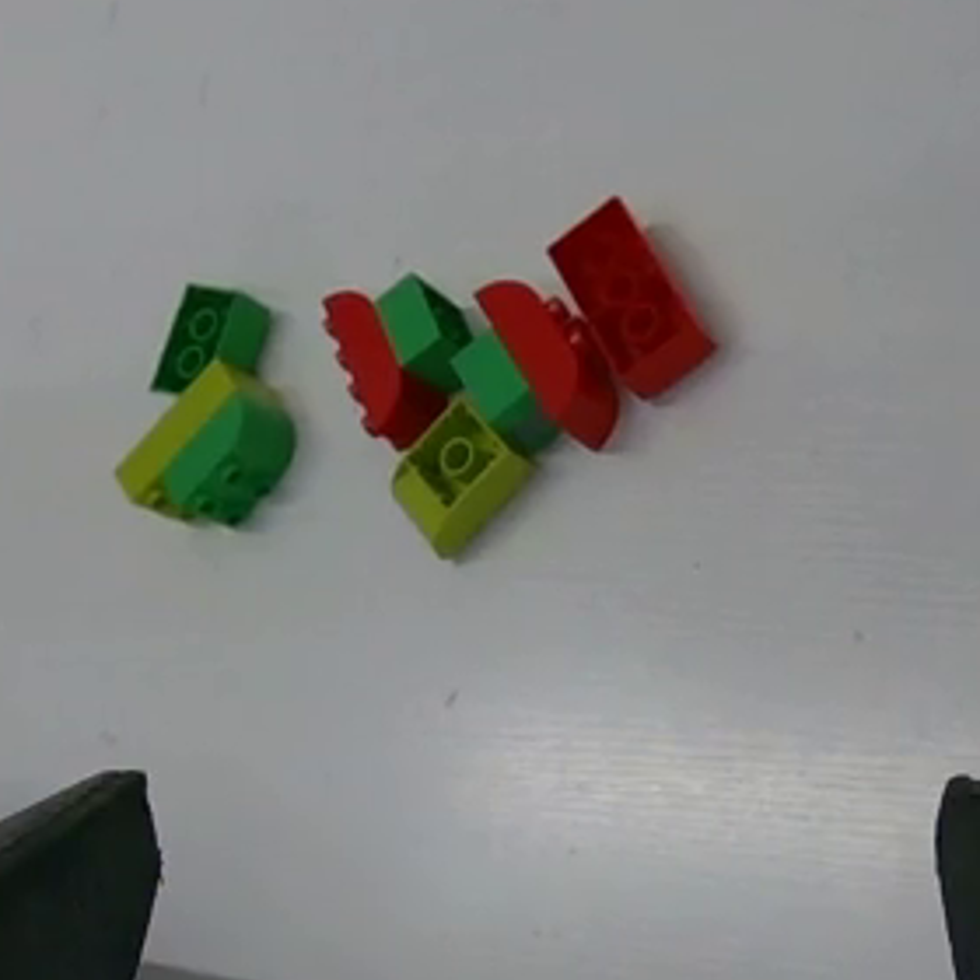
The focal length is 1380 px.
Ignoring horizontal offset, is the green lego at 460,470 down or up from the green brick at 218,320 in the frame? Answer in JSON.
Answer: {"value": "down"}
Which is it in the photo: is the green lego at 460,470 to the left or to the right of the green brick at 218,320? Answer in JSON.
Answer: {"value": "right"}
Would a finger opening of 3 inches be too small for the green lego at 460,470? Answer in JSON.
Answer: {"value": false}
